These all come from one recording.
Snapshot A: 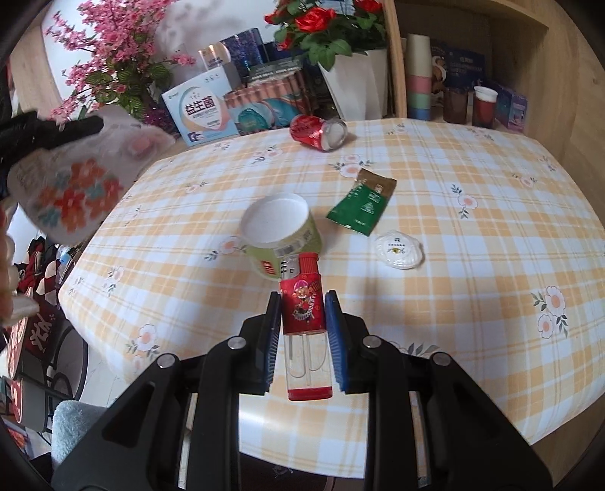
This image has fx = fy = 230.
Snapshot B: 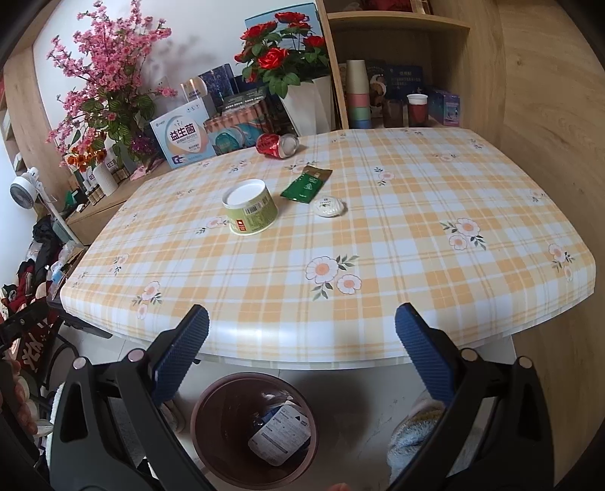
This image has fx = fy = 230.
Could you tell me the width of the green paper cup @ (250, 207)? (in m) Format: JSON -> {"estimate_m": 0.075}
